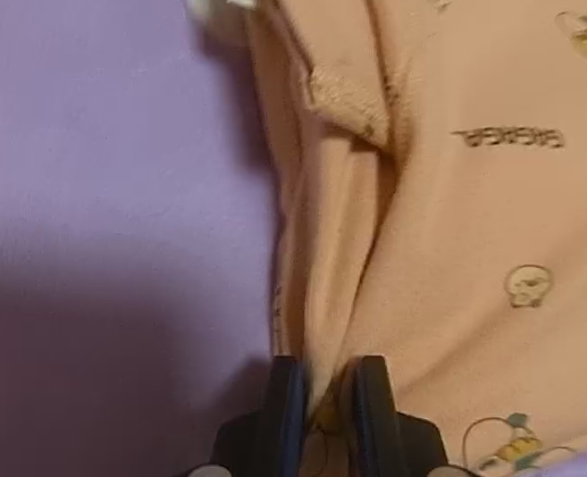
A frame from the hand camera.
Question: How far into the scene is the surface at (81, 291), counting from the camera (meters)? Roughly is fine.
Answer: 0.12 metres

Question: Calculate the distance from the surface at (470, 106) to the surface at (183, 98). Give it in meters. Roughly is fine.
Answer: 0.08 metres

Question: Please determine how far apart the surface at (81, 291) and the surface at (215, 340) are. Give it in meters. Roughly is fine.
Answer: 0.03 metres

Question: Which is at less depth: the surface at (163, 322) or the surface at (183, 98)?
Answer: the surface at (163, 322)

